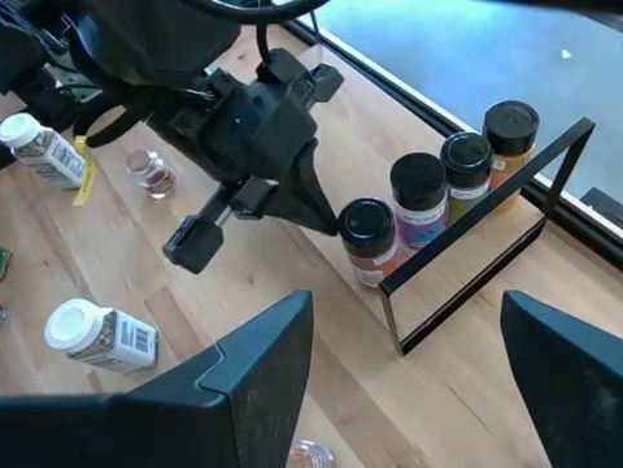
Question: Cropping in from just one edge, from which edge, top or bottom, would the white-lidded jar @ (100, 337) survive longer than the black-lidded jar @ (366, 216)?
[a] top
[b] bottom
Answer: [a] top

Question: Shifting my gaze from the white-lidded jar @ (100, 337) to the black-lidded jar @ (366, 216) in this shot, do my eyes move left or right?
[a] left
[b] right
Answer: [b] right

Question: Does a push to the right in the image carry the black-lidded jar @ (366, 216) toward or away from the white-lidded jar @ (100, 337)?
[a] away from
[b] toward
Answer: [a] away from

